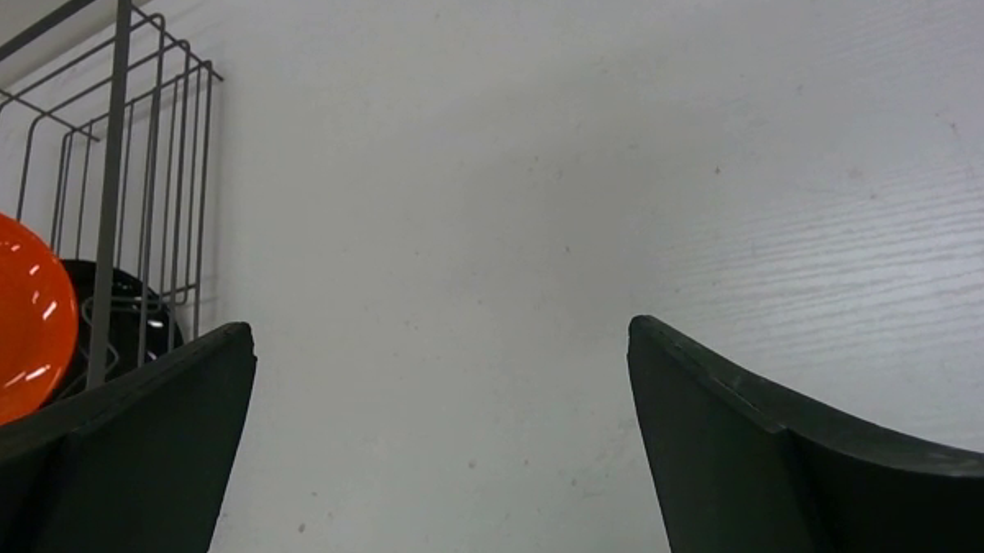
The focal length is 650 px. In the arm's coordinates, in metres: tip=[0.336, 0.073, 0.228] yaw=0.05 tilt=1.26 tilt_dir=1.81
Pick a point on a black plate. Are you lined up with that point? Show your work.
Black plate: at (132, 310)
Where the gripper would land if lowered straight down: (660, 405)
Error right in the picture ≈ -0.352 m
Error up in the picture ≈ 0.082 m
Picture right, in the arm's axes = (cos(yaw), sin(yaw)) = (cos(0.05), sin(0.05)) = (0.999, 0.050)
Picture up, in the arm's axes = (-sin(yaw), cos(yaw)) = (-0.050, 0.999)
Move = error right · picture right + error up · picture up = -0.352 · (0.999, 0.050) + 0.082 · (-0.050, 0.999) = (-0.356, 0.064) m
Target = tip + move = (0.336, 0.073) + (-0.356, 0.064) = (-0.020, 0.137) m
Distance to move = √((-0.356)² + 0.064²) = 0.362 m
Lined up (within 0.02 m)? 0.362 ≥ 0.02, so no
